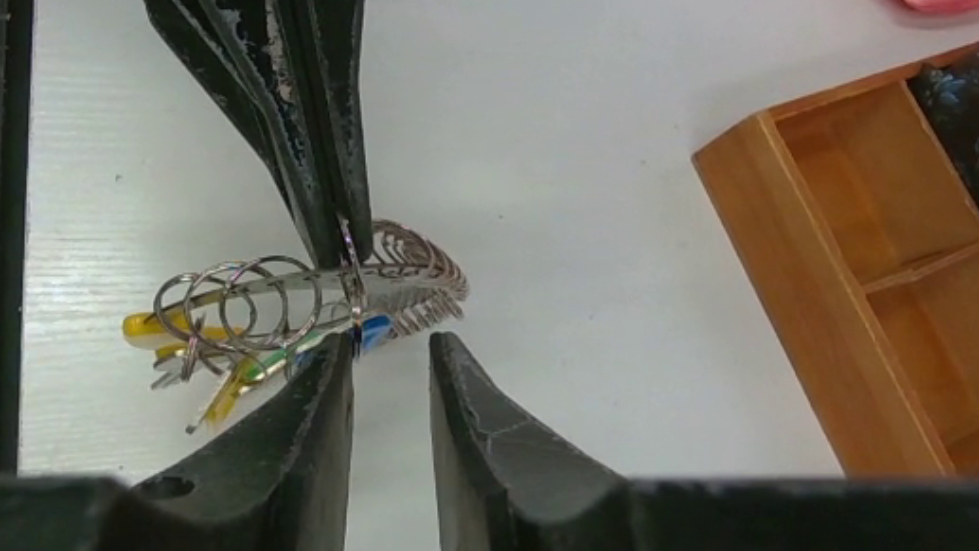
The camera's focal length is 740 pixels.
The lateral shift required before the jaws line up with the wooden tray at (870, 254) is 234 mm right.
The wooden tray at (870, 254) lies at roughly 362 mm from the camera.
